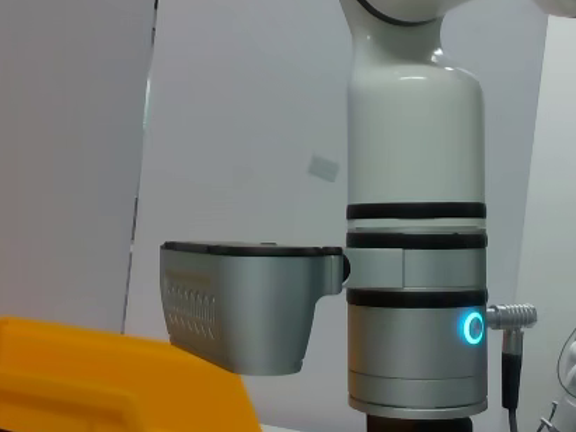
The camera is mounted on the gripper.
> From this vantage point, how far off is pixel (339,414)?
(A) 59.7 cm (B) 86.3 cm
(B) 86.3 cm
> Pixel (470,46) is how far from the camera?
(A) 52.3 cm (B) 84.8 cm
(B) 84.8 cm
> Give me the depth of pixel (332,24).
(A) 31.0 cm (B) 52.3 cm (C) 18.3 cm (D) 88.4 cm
(D) 88.4 cm
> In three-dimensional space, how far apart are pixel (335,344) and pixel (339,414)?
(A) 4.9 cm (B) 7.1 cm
(B) 7.1 cm
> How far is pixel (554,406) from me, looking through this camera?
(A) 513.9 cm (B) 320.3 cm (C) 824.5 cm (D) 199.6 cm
(D) 199.6 cm
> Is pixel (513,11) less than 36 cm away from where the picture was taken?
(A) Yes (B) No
(B) No
